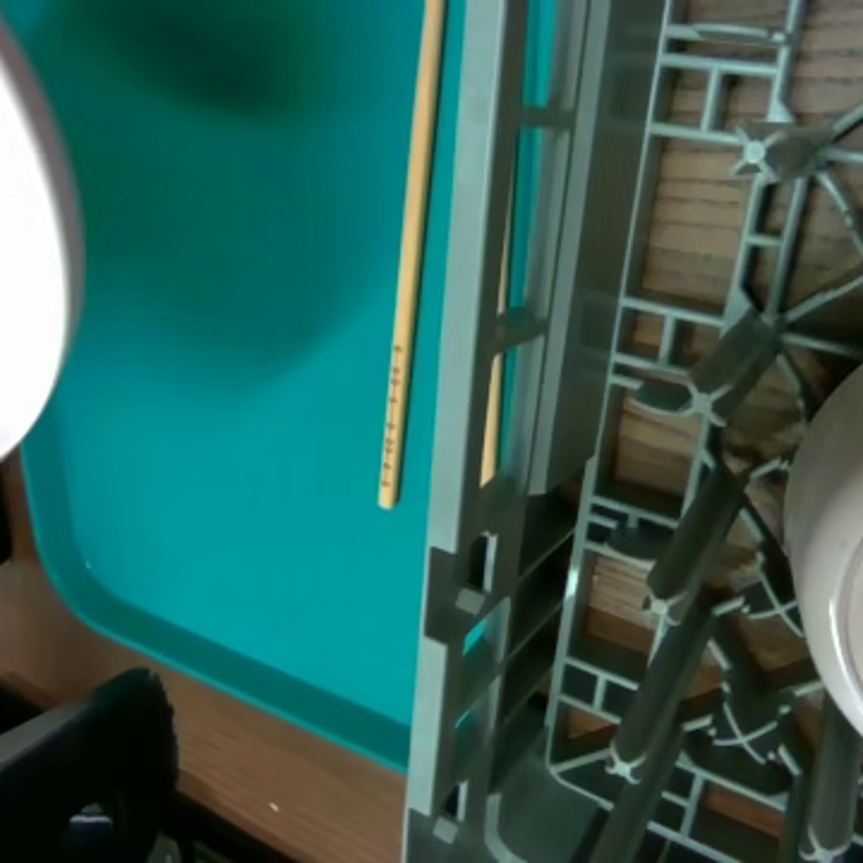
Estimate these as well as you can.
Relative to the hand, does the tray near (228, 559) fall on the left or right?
left
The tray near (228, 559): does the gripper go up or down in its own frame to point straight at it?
down
